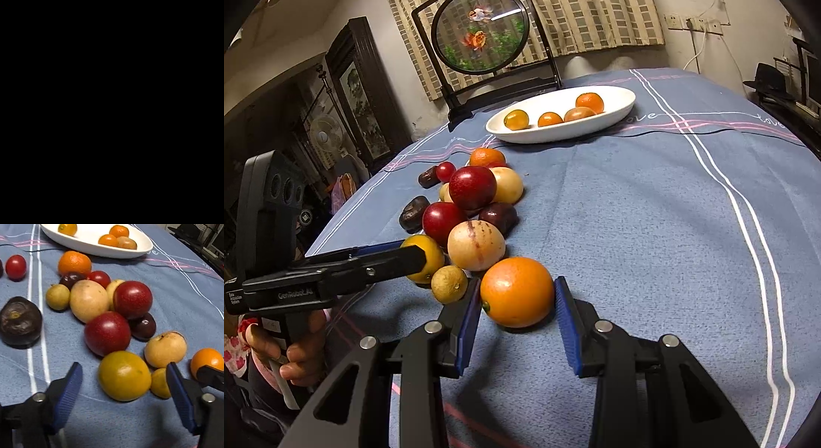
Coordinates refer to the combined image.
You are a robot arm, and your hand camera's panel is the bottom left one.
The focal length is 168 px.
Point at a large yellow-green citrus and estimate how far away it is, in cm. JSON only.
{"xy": [124, 375], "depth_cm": 11.0}
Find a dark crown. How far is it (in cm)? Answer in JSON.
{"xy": [19, 322], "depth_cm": 11.9}
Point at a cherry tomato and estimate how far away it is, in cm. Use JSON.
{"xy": [16, 267], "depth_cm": 16.6}
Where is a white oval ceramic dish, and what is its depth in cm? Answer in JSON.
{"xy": [80, 242], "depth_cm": 22.9}
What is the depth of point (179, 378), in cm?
9.5
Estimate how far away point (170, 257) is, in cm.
40.0
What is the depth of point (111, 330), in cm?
13.1
